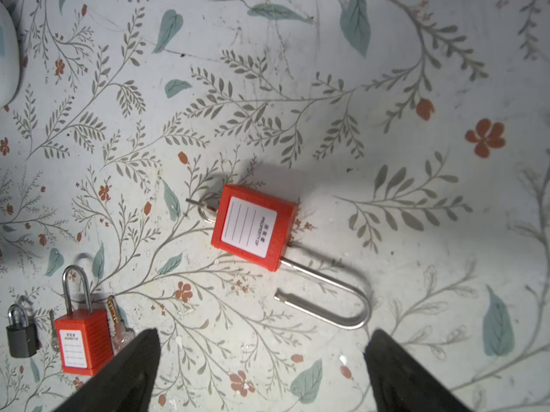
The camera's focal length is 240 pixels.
For alignment with the red padlock at (254, 227), how should the TCP move across and up or down in its own frame? In centimeters, please.
Answer:
0.4 cm left and 1.3 cm up to line up with the red padlock at (254, 227).
Along the tool's pointing axis, how far past the tip is the red padlock at (254, 227)? In centimeters, please.
Answer:
Approx. 6.0 cm.
